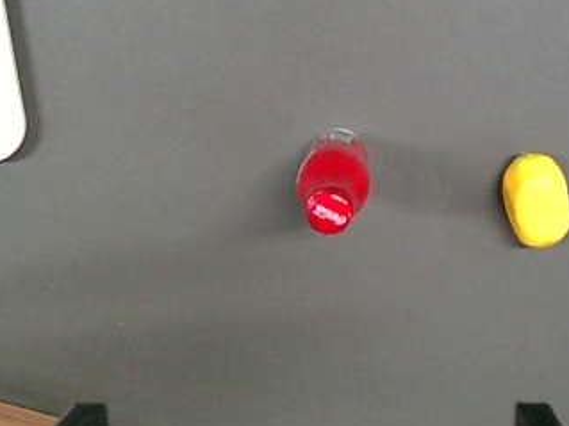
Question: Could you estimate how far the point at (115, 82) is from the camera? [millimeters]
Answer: About 595 millimeters

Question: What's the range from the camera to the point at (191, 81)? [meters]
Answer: About 0.588 meters

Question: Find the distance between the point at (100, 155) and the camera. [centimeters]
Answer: About 61.1 centimeters

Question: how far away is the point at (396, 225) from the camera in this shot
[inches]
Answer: About 23.7 inches

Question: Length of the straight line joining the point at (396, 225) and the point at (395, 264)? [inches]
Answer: About 1.4 inches

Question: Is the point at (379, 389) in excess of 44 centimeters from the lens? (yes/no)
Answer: Yes

